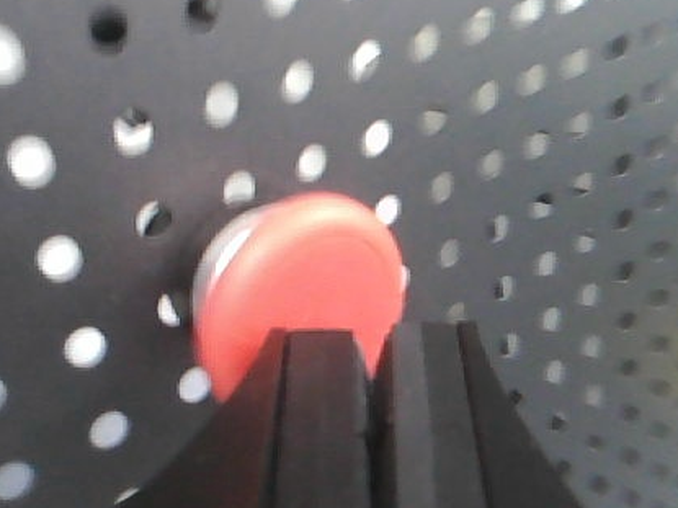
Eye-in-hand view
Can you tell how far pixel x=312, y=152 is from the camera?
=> roughly 6.2 inches
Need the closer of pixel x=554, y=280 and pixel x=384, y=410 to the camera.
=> pixel x=384, y=410
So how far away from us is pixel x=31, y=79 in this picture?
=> roughly 5.0 inches
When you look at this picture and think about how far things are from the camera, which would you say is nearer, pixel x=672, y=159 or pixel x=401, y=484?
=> pixel x=401, y=484
